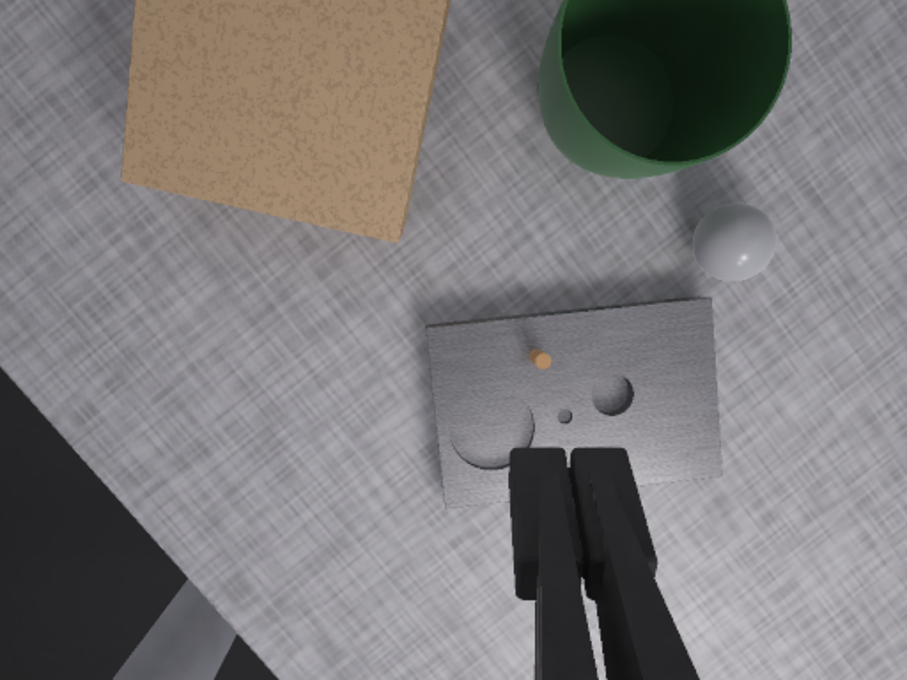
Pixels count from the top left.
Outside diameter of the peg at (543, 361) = 0.3 in
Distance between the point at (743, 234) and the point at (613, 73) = 4.2 in
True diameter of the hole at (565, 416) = 0.3 in
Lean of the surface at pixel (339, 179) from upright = 78°
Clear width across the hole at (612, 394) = 0.9 in
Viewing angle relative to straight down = 6°
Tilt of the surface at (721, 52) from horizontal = 84°
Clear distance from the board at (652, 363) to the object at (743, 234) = 0.4 in
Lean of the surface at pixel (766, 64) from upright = 1°
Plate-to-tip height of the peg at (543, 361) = 0.7 in
